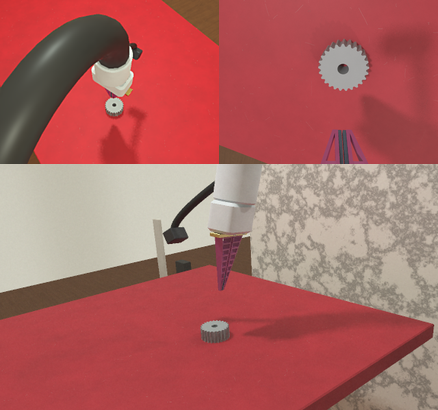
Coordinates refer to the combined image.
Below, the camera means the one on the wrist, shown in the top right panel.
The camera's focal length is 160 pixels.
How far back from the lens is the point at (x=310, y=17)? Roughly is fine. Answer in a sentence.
The picture puts the point at (x=310, y=17) at a depth of 17 centimeters.
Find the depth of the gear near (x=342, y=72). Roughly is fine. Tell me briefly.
The depth of the gear near (x=342, y=72) is 17 centimeters.
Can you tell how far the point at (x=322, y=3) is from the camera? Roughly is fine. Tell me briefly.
The scene depth at the point at (x=322, y=3) is 16 centimeters.
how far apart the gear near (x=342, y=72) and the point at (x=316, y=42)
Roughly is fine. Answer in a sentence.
The actual distance between the gear near (x=342, y=72) and the point at (x=316, y=42) is close to 5 centimeters.
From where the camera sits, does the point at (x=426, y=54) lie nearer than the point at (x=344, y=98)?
Yes
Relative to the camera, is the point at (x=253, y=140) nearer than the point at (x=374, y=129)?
No
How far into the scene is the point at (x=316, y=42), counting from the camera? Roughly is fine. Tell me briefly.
The point at (x=316, y=42) is at a depth of 18 centimeters.
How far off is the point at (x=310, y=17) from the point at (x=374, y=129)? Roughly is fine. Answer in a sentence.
As the crow flies, the point at (x=374, y=129) to the point at (x=310, y=17) is 17 centimeters.
